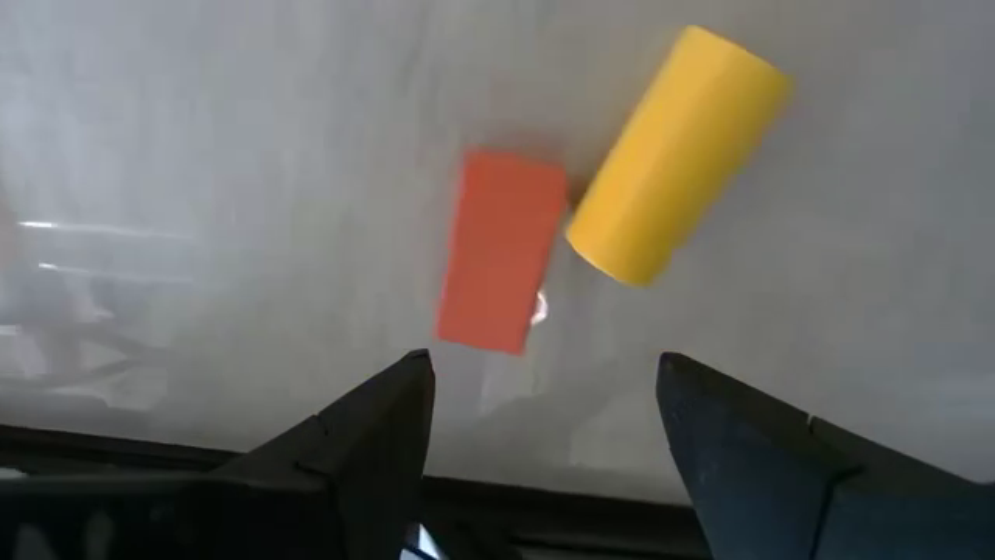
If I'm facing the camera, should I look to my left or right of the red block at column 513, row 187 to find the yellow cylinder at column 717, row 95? left
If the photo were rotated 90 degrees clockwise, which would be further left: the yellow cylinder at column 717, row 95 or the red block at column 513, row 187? the red block
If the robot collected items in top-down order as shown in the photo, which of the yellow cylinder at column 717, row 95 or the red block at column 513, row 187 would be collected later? the red block
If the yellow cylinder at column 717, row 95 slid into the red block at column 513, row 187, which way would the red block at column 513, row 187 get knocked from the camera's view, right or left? left
